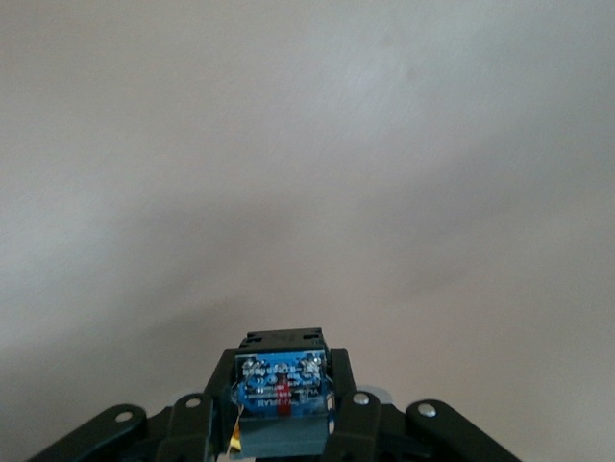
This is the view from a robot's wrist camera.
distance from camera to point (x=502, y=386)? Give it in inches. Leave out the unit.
14.2

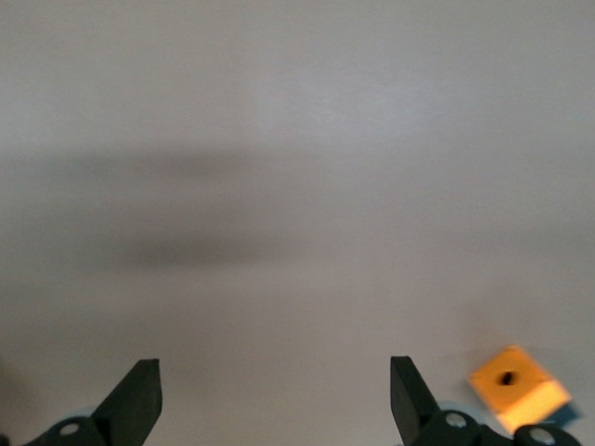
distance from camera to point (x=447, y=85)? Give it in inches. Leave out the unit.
16.3

